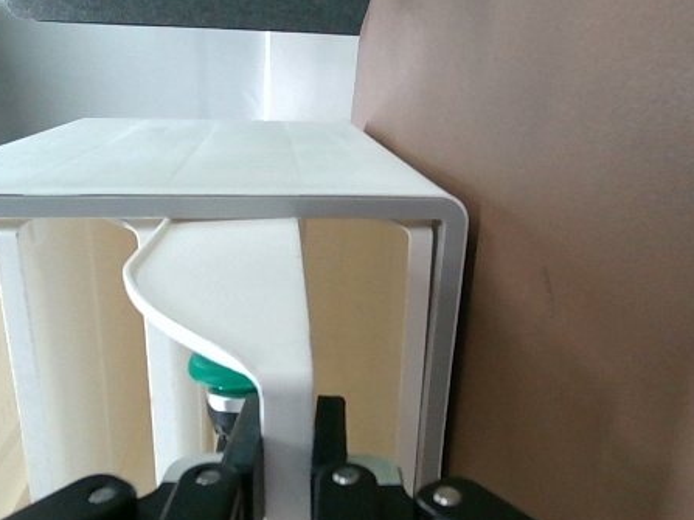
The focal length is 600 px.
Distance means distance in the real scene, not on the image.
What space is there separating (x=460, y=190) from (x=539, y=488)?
0.16m

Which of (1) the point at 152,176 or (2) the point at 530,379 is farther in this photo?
(1) the point at 152,176

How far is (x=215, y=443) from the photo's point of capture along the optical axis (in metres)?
0.33

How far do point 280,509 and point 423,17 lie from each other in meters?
0.35

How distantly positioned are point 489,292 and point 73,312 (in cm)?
24.1

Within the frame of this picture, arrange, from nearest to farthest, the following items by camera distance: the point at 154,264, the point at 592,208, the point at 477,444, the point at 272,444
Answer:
1. the point at 272,444
2. the point at 592,208
3. the point at 154,264
4. the point at 477,444

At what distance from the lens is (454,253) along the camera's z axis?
304 mm

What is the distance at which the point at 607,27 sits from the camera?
186 millimetres

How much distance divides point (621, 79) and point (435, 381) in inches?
7.63

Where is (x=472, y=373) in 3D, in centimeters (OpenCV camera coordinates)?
(6.3, 5.7, 30.9)

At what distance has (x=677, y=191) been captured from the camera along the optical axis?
15.5 cm

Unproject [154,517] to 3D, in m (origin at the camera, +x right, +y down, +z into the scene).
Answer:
(-0.036, 0.048, 0.114)

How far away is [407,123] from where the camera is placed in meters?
0.45

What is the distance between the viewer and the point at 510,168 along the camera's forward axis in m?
0.26

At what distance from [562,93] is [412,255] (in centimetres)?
11.8

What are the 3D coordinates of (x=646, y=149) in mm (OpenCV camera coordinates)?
(84, -31, 168)

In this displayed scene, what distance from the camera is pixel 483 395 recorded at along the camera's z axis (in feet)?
0.96

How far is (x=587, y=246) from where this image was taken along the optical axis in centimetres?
20.0

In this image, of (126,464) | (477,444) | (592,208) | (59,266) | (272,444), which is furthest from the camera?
(126,464)

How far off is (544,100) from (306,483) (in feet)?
0.55

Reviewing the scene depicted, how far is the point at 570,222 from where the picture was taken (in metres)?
0.21

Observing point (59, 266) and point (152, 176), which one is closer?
point (152, 176)
